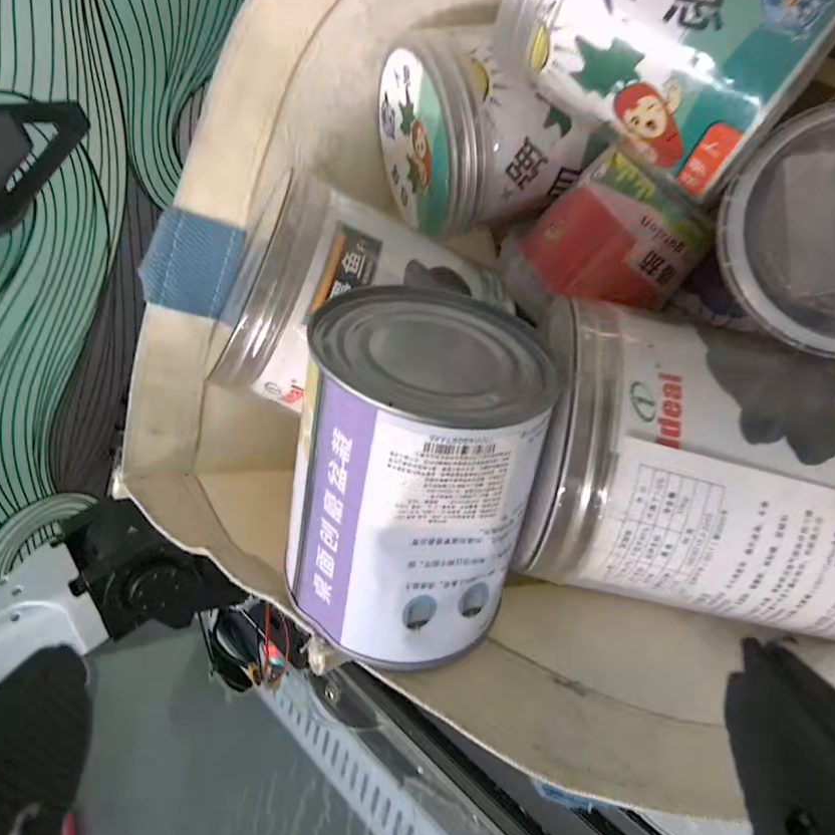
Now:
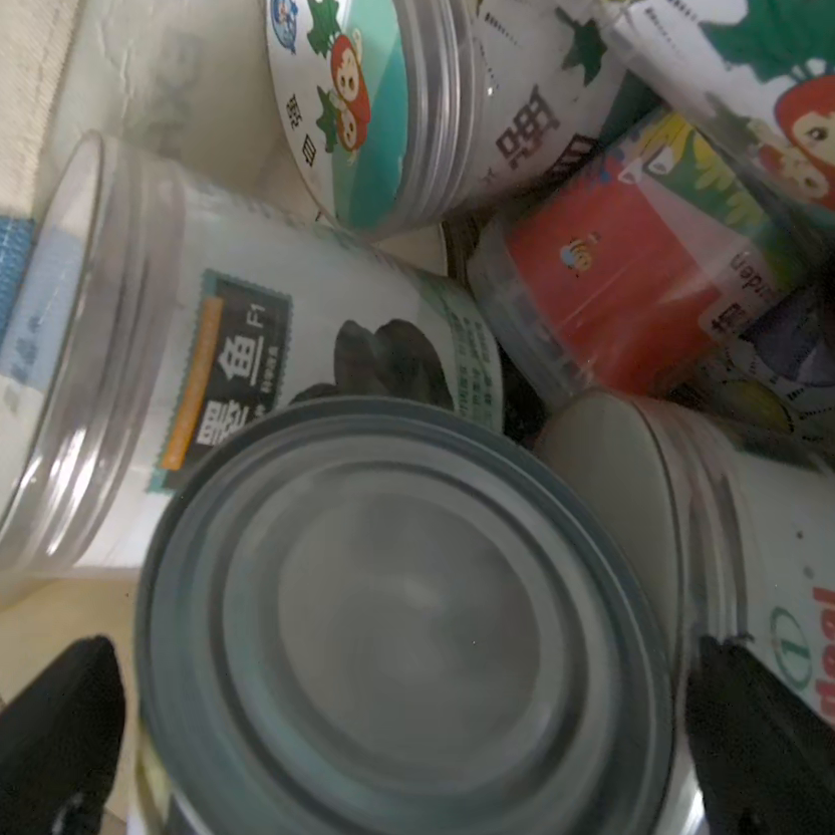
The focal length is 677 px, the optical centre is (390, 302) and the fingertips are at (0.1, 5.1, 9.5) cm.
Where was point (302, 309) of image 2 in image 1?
[388, 248]
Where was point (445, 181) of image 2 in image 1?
[473, 193]
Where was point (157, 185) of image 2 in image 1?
[317, 189]
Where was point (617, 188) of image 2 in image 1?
[577, 191]
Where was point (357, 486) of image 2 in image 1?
[404, 318]
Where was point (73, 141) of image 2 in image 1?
[270, 186]
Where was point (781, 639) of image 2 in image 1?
[636, 396]
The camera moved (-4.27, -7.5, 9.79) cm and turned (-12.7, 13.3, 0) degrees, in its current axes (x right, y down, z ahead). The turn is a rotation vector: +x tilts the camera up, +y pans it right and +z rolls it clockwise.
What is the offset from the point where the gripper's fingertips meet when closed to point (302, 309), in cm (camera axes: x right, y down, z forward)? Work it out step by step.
Same point in image 1: (388, 248)
Lens distortion: small
With the camera's turn undone = (388, 248) rotated by (12.7, -13.3, 0) degrees = (223, 87)
Parallax in y = 87 - 309 = -222 px
Pixels from centre = 87 - 302 = -215 px
Depth = (focal length · move down - pixels from centre · move ahead) / parallax = (677 · (-7.5) - (-215) · 9.79) / (-222) = (-5077.5 - (-2104.85)) / (-222) = -2972.65 / (-222) = 13.4 cm
Right of the camera = (x - centre x) · depth / focal length = (302 - 390) · 13.4 / 677 = -1.7 cm
Down from the camera = (y - centre y) · depth / focal length = (309 - 302) · 13.4 / 677 = 0.1 cm
Offset = (right, down, depth) - fingertips = (-1.7, 0.1, 13.4) - (0.1, 5.1, 9.5) = (-1.8, -5.0, 3.9) cm
Would closing now pinch that exact spot? no
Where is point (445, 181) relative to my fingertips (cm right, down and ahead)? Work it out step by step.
Same point in image 1: (473, 193)
Lens distortion: small
With the camera's turn undone = (473, 193) rotated by (12.7, -13.3, 0) degrees = (315, 30)
Parallax in y = 30 - 181 = -151 px
Pixels from centre = 30 - 302 = -272 px
Depth = (focal length · move down - pixels from centre · move ahead) / parallax = (677 · (-7.5) - (-272) · 9.79) / (-151) = (-5077.5 - (-2662.88)) / (-151) = -2414.62 / (-151) = 16.0 cm
Right of the camera ≈ 1.3 cm
Down from the camera ≈ -2.7 cm
Offset = (right, down, depth) - fingertips = (1.3, -2.7, 16.0) - (0.1, 5.1, 9.5) = (1.2, -7.8, 6.5) cm
Would closing now pinch that exact spot? no
